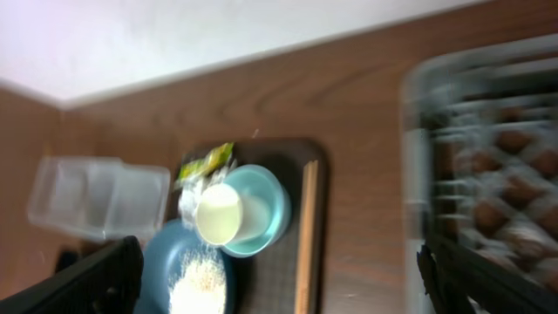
- Along the viewing direction, how far away is the spot at (362, 211)? I need it in mm.
- approximately 356 mm
- Along the viewing direction, how far away is the spot at (220, 168)? I need it in mm.
- approximately 461 mm
- Along the viewing direction, how far away is the spot at (225, 188)? I need it in mm.
- approximately 358 mm
- Along the viewing direction, how far away is the spot at (81, 227)? I need it in mm.
- approximately 512 mm
